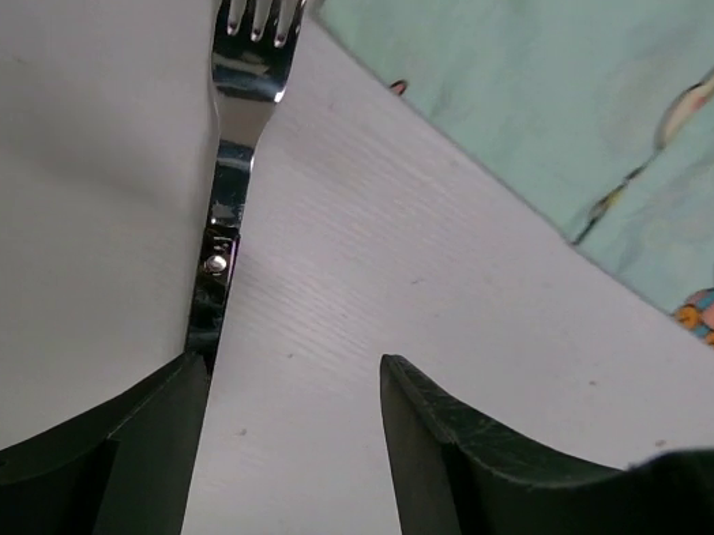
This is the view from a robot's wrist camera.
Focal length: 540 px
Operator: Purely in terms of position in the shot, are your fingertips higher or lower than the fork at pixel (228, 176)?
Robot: lower
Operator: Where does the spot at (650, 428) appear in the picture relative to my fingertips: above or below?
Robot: below
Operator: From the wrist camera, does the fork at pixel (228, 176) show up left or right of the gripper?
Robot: left
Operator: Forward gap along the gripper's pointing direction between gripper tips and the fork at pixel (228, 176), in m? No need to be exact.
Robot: 0.06
